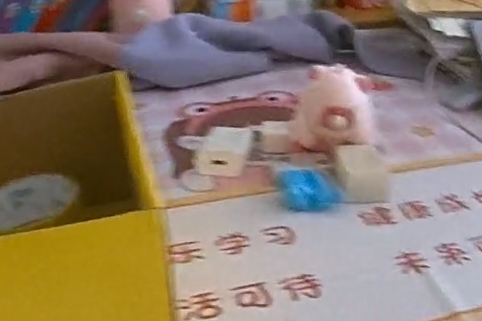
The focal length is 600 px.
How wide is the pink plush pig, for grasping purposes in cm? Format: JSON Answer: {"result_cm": 6.5}
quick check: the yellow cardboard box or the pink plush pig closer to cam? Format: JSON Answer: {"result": "yellow cardboard box"}
